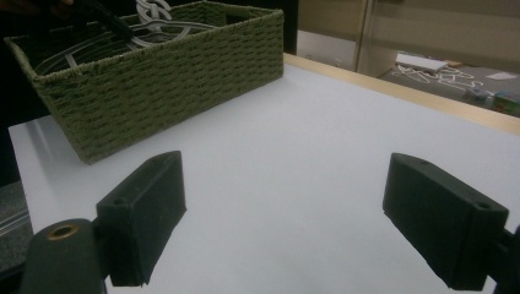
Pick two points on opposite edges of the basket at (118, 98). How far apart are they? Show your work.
Real span ≈ 37.4 cm
Edges: (44, 101), (283, 56)
Span in pixels = √((283 − 44)² + (101 − 56)²) = 243 px
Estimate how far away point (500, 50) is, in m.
1.259
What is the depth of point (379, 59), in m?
1.935
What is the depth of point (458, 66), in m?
2.093
